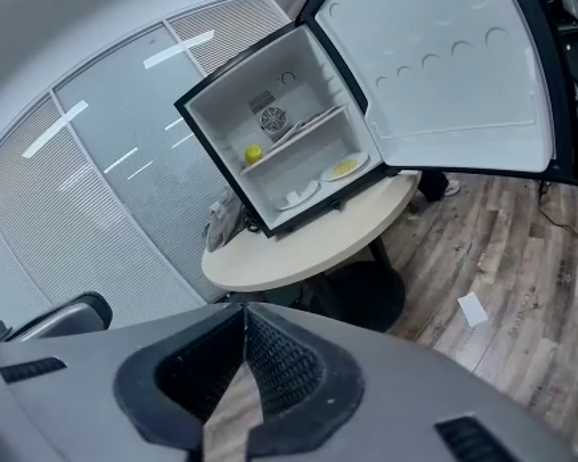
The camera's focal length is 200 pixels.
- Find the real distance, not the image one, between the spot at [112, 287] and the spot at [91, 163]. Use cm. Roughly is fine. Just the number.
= 98
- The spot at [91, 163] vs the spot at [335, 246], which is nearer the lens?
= spot at [335, 246]
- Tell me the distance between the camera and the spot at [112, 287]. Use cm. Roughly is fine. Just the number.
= 119
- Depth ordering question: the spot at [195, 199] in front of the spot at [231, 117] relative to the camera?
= no
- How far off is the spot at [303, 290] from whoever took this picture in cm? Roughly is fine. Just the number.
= 130
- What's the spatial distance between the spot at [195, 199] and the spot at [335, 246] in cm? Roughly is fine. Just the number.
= 123
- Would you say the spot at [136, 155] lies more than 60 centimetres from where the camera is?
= yes
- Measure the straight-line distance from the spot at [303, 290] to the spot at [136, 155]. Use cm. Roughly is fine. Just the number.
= 150
